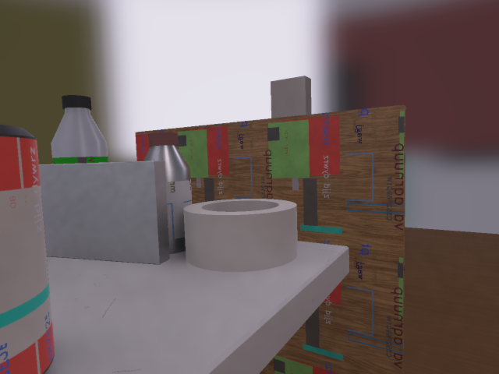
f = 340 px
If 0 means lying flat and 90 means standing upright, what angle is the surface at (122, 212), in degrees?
around 90 degrees

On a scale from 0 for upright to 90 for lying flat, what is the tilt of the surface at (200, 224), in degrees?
around 0 degrees

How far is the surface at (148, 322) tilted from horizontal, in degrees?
around 0 degrees

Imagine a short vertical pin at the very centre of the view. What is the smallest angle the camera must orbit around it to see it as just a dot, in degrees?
around 85 degrees

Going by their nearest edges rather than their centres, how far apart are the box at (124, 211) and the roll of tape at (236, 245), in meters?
around 0.015 metres

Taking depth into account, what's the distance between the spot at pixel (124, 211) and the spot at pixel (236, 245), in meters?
around 0.113 metres

